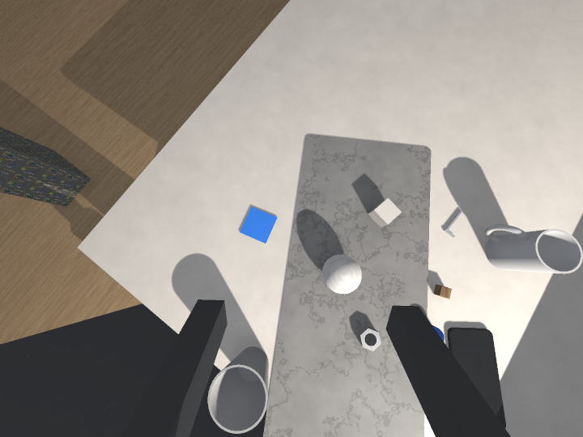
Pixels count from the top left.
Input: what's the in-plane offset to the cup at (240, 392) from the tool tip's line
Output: 9.1 cm left; 30.7 cm down
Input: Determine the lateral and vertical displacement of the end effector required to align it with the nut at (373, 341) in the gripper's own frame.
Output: 13.5 cm right; 25.8 cm down
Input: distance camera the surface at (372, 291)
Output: 39.4 cm
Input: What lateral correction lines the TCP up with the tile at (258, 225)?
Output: 7.7 cm left
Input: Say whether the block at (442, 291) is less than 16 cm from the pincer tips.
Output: no
